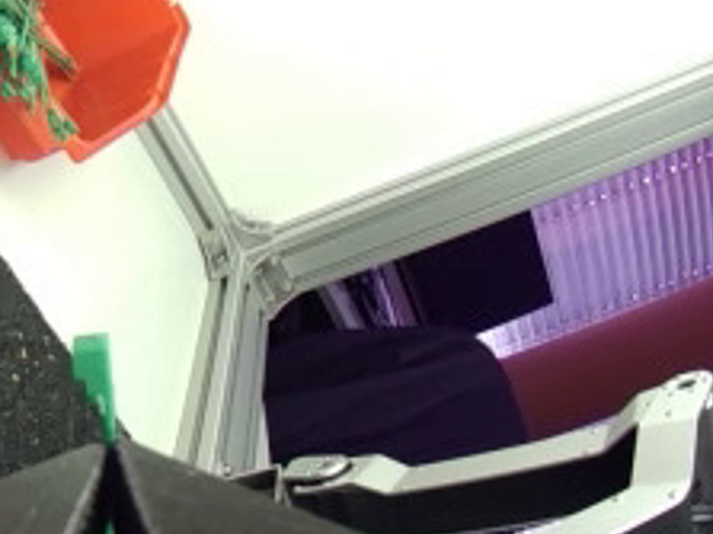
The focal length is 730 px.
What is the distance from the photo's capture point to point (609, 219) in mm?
2862

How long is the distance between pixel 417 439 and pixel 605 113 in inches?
24.33

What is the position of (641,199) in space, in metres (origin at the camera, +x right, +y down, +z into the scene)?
(1.193, -0.261, 2.826)

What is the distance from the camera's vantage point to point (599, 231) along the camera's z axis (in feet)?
9.48

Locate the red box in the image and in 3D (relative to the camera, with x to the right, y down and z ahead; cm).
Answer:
[113,7], at (-20.8, -23.7, 59.9)

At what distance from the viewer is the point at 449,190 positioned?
824 mm

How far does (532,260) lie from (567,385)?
55.2cm

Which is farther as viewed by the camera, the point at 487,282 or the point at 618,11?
the point at 487,282

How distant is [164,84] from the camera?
0.51 m

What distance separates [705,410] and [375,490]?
227mm

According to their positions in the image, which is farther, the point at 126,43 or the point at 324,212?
the point at 324,212

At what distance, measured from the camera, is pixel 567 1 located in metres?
0.74

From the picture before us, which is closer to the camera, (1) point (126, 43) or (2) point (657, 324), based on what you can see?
(1) point (126, 43)

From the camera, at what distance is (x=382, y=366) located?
1141mm

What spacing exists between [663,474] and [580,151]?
50.5 centimetres

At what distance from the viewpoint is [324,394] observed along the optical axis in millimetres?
1134

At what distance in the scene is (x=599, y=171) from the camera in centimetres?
81.7

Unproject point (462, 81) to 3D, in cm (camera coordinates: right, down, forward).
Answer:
(12.5, -19.9, 78.5)
